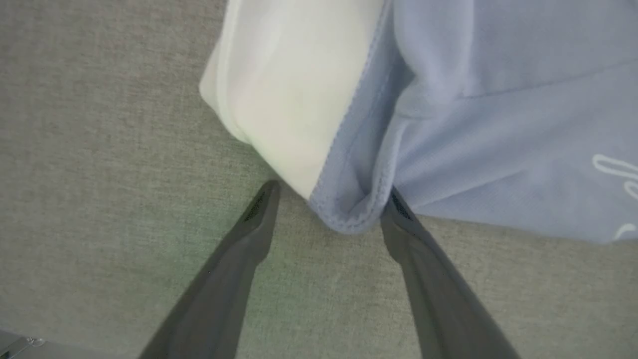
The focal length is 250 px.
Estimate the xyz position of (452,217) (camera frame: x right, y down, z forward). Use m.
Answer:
(0.057, 0.020, 0.102)

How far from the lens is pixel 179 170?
0.10 metres

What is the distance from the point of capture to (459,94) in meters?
0.10

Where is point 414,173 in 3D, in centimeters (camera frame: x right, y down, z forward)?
(3.9, 0.1, 9.8)

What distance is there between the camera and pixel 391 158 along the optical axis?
93mm

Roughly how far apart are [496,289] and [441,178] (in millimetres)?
67

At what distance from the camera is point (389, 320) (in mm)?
116

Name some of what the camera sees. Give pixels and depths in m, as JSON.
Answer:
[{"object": "white collar", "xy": [284, 99], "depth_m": 0.094}]

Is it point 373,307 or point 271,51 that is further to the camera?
point 373,307

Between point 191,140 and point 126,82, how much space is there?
3.3cm

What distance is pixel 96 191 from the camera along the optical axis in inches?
3.78

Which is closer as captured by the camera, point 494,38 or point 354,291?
point 494,38

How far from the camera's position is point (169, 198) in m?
0.10

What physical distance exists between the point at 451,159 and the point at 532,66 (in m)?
0.05

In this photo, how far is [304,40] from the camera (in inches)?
3.59

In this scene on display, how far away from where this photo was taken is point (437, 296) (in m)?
0.06

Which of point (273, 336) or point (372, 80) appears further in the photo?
point (273, 336)

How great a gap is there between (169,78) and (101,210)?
0.06 metres
